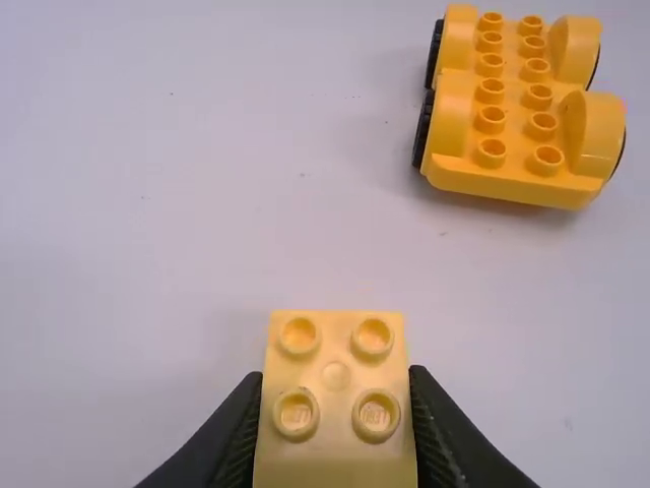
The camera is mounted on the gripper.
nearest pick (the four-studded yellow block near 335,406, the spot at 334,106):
The four-studded yellow block near 335,406.
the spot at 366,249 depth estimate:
13 centimeters.
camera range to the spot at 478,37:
16 centimeters.
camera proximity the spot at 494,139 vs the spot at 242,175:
The spot at 494,139.
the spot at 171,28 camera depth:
20 centimeters.
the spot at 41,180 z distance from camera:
14 centimeters.
